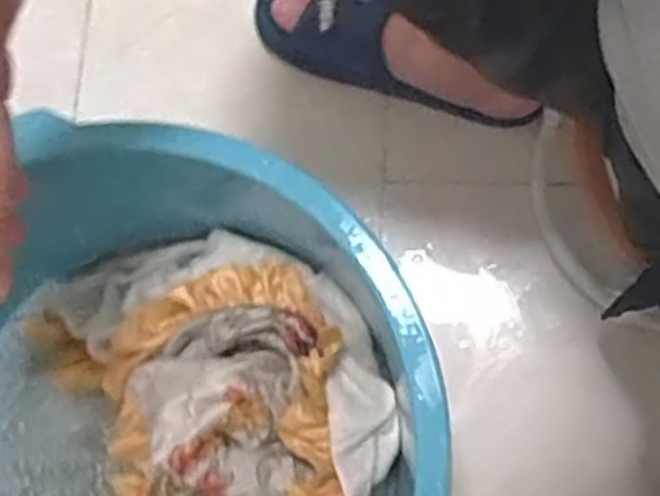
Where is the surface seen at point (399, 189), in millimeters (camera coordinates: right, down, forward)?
(66, -55, 804)

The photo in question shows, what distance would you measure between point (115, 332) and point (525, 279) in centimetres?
35.1

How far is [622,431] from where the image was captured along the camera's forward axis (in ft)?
2.344

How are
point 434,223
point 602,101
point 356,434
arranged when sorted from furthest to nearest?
point 434,223, point 356,434, point 602,101

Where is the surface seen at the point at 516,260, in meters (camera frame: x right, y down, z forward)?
(0.171, 0.011, 0.777)

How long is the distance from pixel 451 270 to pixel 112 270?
28.8 centimetres

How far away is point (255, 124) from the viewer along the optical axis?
822 millimetres

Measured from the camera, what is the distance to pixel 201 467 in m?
0.604

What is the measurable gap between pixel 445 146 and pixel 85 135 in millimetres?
371

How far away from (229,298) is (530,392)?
0.273 meters

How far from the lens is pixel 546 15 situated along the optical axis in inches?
18.22

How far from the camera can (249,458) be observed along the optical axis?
0.598 meters

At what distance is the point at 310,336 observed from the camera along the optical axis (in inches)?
23.53

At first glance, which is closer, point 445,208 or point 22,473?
point 22,473

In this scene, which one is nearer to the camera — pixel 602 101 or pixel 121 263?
pixel 602 101

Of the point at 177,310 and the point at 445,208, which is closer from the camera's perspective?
the point at 177,310

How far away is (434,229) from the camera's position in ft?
2.592

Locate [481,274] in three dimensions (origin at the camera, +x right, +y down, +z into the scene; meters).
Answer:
(0.138, 0.023, 0.775)

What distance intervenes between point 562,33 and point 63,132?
30.6cm

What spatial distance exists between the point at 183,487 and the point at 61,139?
0.787 feet

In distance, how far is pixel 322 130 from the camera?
2.683ft

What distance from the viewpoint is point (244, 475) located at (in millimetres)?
591

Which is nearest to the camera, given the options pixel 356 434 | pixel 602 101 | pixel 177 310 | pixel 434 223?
pixel 602 101
